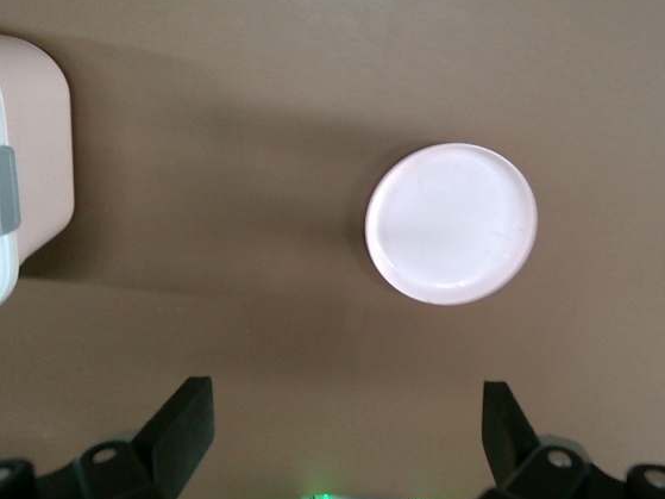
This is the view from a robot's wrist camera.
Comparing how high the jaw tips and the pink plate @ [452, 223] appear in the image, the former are lower.
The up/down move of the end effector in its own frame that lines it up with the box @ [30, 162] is 0.09 m up.
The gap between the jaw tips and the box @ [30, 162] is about 0.37 m.
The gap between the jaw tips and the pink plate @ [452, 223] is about 0.37 m.
